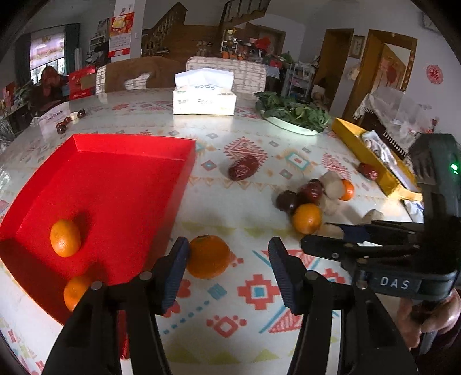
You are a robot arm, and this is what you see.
- Comparing closeness to the camera, which of these claims is accurate: the orange at (208,256) is nearer or the lone date at (243,168) is nearer?
- the orange is nearer
- If something struck the yellow tray at (372,155) on its left as seen in the photo, would the yellow tray at (372,155) move toward the middle or the edge of the frame?
- the edge
